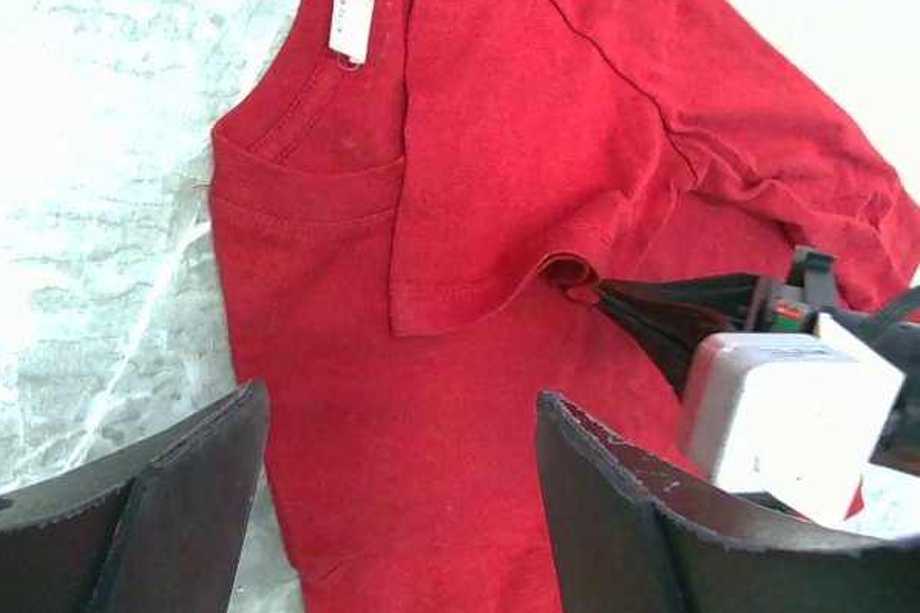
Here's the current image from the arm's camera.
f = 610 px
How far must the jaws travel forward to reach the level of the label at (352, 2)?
About 16.2 centimetres
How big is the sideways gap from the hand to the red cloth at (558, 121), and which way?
Right by 7.0 centimetres
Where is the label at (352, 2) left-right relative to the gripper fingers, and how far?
Left by 2.4 centimetres
